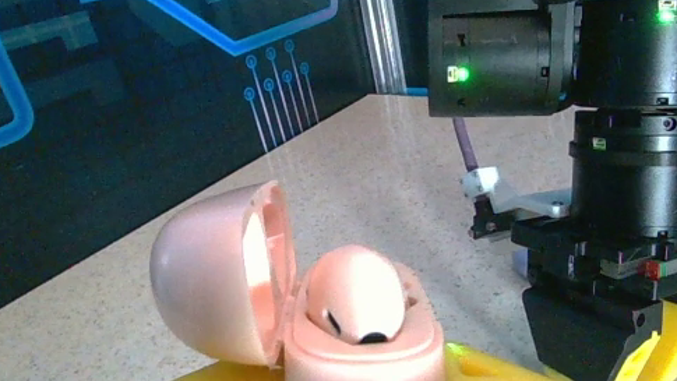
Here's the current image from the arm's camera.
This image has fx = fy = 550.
Suppose a coordinate system puts the lid at a lower x than the pale pink earbud seen at (353, 285). Toward which image side, right or left, does x increase?
Right.
If I put my fingers on the left side of the pale pink earbud seen at (353, 285), from the camera's view, are they between the pale pink earbud seen at (353, 285) and the lid?
Yes.
